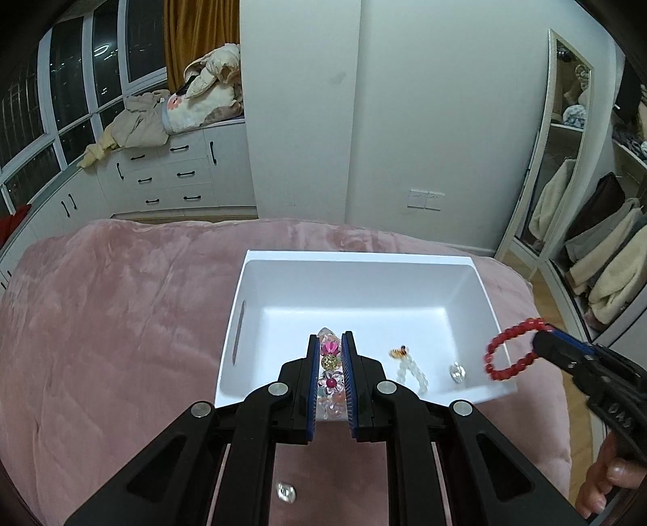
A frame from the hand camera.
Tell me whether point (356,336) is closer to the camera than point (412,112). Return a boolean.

true

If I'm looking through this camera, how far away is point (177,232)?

I'd say 0.467 m.

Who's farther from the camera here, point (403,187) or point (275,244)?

Point (403,187) is the more distant one.

